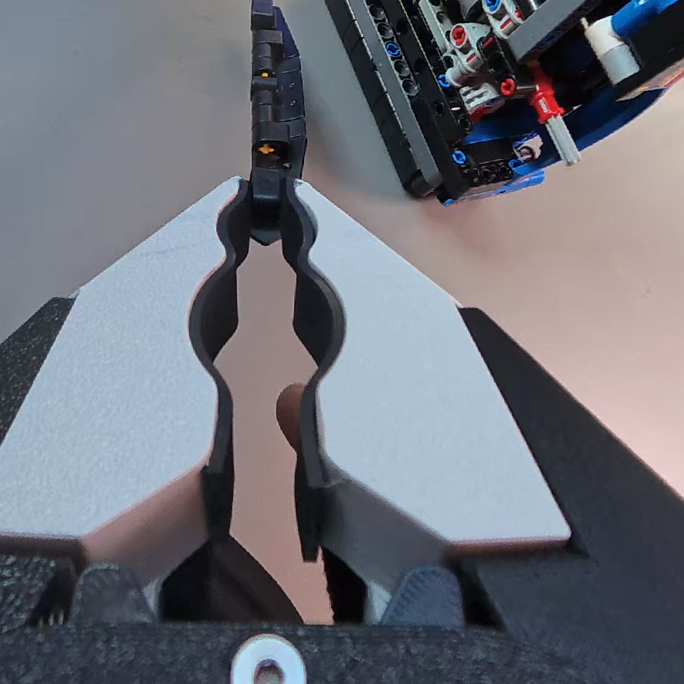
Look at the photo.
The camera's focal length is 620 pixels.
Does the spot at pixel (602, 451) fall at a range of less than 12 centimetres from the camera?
Yes.
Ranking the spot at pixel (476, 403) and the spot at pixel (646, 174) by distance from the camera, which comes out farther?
The spot at pixel (646, 174).
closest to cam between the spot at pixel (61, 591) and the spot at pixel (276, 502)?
The spot at pixel (61, 591).
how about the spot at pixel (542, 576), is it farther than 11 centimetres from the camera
No.
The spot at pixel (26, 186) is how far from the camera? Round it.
16 centimetres.
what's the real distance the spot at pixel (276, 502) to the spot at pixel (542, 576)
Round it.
12 centimetres.
